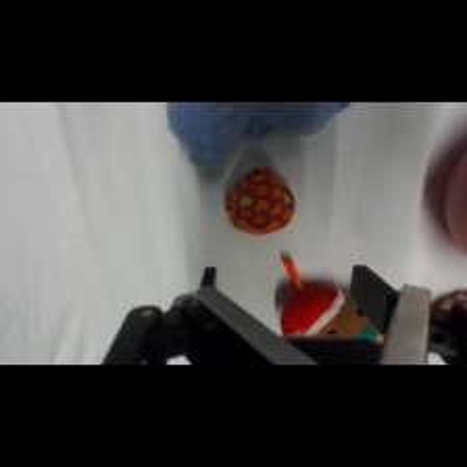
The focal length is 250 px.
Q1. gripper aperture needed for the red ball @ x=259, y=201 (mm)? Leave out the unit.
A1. 60

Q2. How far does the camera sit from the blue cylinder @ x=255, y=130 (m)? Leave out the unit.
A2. 0.220

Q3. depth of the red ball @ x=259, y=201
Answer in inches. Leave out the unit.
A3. 8.8

